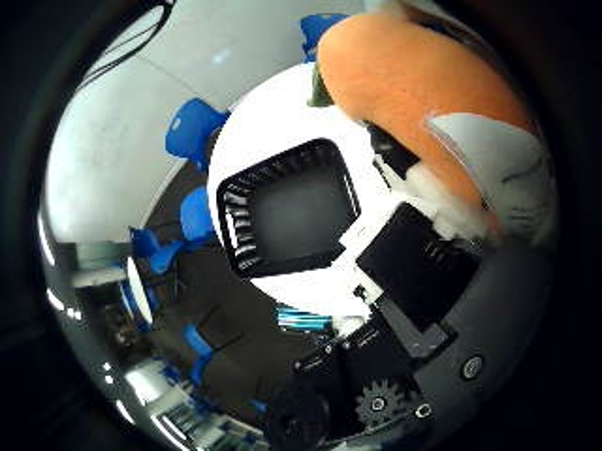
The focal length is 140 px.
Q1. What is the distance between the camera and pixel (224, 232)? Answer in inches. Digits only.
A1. 15.3

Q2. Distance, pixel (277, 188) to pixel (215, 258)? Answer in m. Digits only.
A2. 1.651

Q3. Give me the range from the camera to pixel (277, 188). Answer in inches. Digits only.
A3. 18.7

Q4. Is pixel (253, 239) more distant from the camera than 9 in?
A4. yes

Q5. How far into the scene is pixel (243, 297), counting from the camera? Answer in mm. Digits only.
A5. 1523

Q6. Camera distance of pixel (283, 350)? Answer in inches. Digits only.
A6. 54.1

